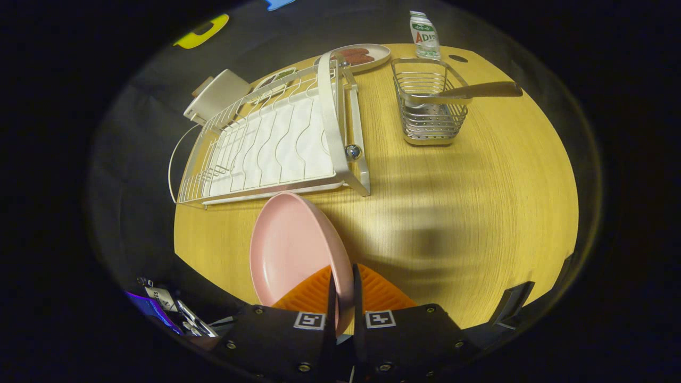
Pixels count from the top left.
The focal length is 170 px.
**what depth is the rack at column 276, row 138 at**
Roughly 28.8 cm.

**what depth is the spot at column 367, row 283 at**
Roughly 10.8 cm.

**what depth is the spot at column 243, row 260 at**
Roughly 24.5 cm.

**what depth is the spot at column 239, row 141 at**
Roughly 33.1 cm.

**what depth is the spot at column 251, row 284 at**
Roughly 22.7 cm.

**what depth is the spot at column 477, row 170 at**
Roughly 17.0 cm.

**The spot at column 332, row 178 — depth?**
It's about 14.0 cm away.

